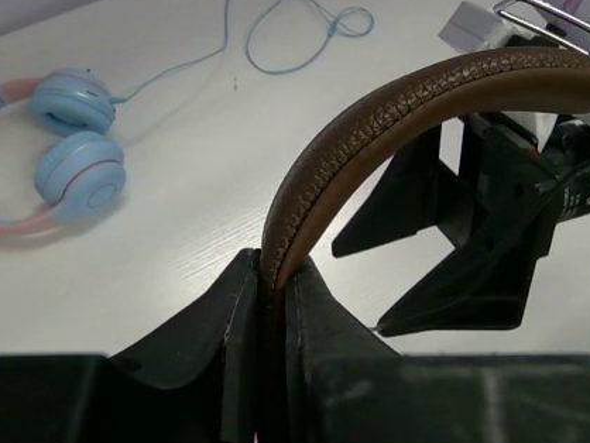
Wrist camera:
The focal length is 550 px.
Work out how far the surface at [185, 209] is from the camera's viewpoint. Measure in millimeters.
The surface at [185, 209] sits about 598 mm away.

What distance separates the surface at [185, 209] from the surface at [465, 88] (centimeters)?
The distance is about 50.1 cm.

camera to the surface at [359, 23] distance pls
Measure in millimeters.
The camera is 723 mm from the surface at [359, 23].

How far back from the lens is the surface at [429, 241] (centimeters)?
Around 62.8 cm.

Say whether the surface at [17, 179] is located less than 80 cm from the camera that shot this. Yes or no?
yes

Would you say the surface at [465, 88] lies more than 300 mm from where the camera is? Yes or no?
no

